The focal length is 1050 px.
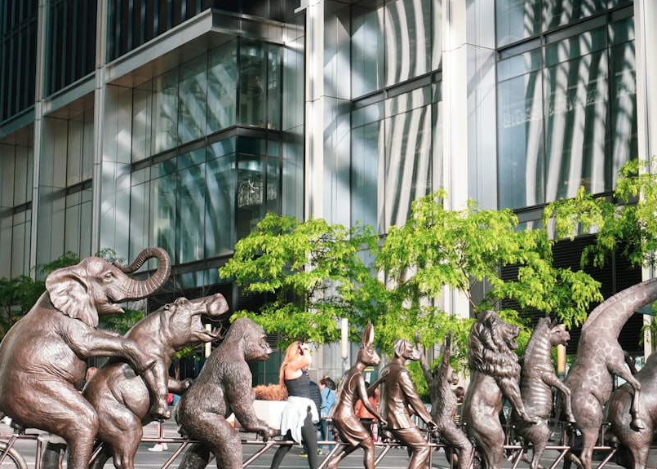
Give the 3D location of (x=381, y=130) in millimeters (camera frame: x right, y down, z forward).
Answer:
(1753, -3449, 34687)

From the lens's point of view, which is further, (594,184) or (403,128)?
(403,128)

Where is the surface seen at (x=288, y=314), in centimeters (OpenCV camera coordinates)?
(-104, 208, 2730)

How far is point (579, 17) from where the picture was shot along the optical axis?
2782 centimetres

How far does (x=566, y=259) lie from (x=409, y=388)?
1570 centimetres

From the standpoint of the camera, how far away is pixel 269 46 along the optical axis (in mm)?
40272

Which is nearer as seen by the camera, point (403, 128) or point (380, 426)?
point (380, 426)

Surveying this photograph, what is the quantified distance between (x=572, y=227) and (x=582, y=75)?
7.62 meters

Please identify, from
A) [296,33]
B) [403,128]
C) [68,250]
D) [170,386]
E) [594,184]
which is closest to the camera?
[170,386]

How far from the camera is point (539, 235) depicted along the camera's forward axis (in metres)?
22.8

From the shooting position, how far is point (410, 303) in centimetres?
2542

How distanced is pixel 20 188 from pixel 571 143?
127ft

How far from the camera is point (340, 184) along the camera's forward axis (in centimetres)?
3556

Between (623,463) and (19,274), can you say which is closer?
(623,463)

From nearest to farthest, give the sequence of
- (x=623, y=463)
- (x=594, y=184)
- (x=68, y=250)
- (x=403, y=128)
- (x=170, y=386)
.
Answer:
(x=170, y=386)
(x=623, y=463)
(x=594, y=184)
(x=403, y=128)
(x=68, y=250)

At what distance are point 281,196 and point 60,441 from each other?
1153 inches

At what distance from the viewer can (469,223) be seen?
873 inches

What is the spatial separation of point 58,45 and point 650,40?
112 feet

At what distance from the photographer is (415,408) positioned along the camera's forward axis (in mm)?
12161

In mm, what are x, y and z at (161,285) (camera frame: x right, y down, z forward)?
(-1800, 554, 11319)

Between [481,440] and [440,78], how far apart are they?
21.1 meters

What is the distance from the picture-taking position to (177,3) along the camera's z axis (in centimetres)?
4129

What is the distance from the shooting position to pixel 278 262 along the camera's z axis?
2720 centimetres
